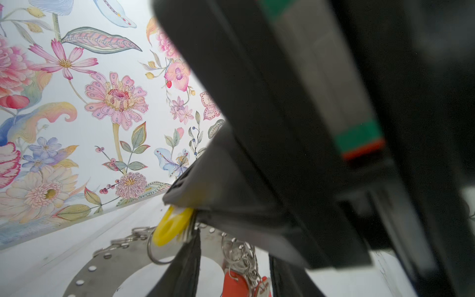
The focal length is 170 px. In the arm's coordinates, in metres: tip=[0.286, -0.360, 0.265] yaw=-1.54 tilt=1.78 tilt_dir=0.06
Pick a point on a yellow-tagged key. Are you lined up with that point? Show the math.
Yellow-tagged key: pixel (174, 223)
Going straight down, the gripper lands: below the picture
Offset right in the picture ≈ -0.029 m
Offset up in the picture ≈ -0.016 m, ignoring height (the point only appears above the landing spot because of the viewpoint)
Picture right, in the arm's axes = (cos(yaw), sin(yaw)) = (cos(-1.54), sin(-1.54)) = (0.031, -1.000)
Picture up, in the arm's axes = (-sin(yaw), cos(yaw)) = (1.000, 0.031)
Move = offset right × picture right + offset up × picture up = -0.029 × (0.031, -1.000) + (-0.016) × (1.000, 0.031) = (-0.017, 0.029) m
Target = tip + move = (0.286, -0.360) + (-0.017, 0.029) = (0.269, -0.331) m
Distance to move = √((-0.017)² + 0.029²) = 0.034 m
Lined up (within 0.02 m)? 0.034 ≥ 0.02, so no
